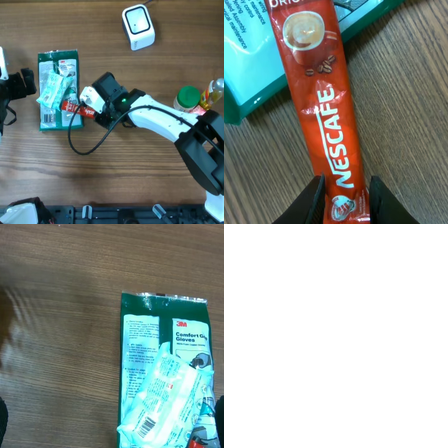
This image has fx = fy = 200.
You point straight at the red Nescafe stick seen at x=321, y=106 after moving 1 cm left and 4 cm up.
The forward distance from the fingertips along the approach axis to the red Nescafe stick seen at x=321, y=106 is 1 cm.
